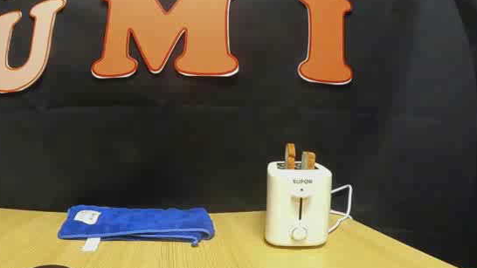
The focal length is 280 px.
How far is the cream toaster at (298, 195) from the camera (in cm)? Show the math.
Actual size ≈ 12.1 cm
Edges: (266, 194), (331, 197)
Apparent size = √((331 - 266)² + (197 - 194)²) = 65 px
Depth = focal length × actual size / apparent size = 280 × 12.1 / 65 = 52.1 cm
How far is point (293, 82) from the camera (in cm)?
66.2
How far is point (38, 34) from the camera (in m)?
0.57
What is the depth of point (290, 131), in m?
0.69
